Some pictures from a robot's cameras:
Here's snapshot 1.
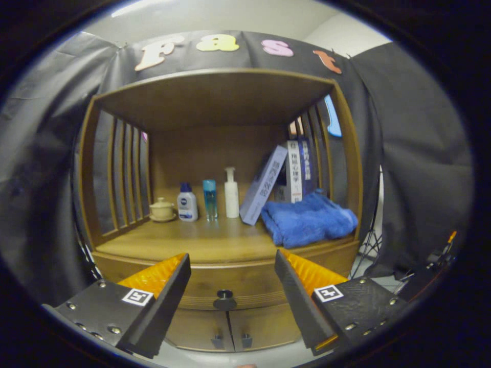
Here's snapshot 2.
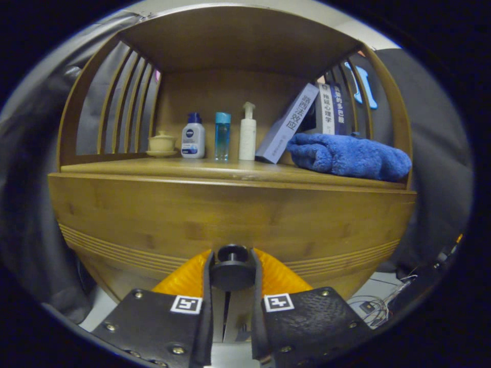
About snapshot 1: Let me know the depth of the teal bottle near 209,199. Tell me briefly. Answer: It's roughly 502 mm from the lens.
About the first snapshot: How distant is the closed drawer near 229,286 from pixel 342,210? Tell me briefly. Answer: Around 266 mm.
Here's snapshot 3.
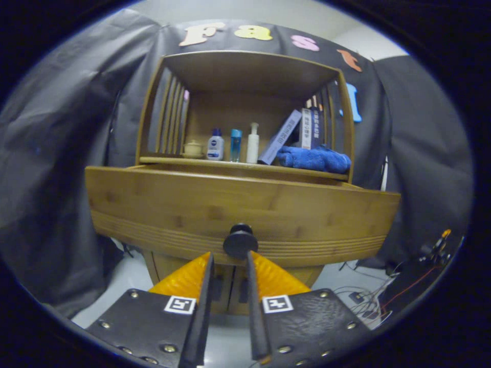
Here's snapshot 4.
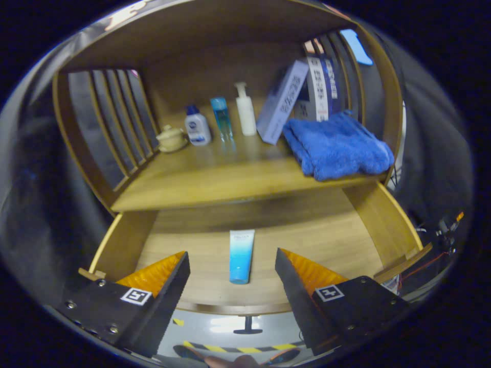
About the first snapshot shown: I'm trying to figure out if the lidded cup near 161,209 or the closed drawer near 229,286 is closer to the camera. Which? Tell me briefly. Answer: I'd say the closed drawer.
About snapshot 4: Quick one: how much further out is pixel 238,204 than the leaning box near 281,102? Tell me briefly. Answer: Approximately 70 mm.
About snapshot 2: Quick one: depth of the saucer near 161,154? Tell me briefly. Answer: I'd estimate 375 mm.
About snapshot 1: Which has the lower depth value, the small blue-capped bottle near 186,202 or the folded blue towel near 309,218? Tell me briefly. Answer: The folded blue towel is closer.
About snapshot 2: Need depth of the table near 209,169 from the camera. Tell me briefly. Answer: That's 152 mm.
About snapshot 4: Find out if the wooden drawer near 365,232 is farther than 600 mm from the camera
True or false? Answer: false
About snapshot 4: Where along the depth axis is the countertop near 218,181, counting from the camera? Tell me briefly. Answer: That's 281 mm.
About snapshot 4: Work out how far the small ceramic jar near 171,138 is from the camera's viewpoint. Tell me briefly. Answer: 410 mm from the camera.
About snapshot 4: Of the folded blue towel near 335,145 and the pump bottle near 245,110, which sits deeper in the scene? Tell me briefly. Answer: That's the pump bottle.
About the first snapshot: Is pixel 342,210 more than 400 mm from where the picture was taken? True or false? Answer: false
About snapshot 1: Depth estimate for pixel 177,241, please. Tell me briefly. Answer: Pixel 177,241 sits about 320 mm away.
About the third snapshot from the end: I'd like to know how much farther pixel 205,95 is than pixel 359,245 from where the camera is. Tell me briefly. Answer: by 271 mm
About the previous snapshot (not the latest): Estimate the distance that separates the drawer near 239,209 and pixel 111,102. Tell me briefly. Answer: Close to 851 mm.
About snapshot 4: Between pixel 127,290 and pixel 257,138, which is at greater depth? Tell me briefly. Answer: Pixel 257,138 sits farther back.
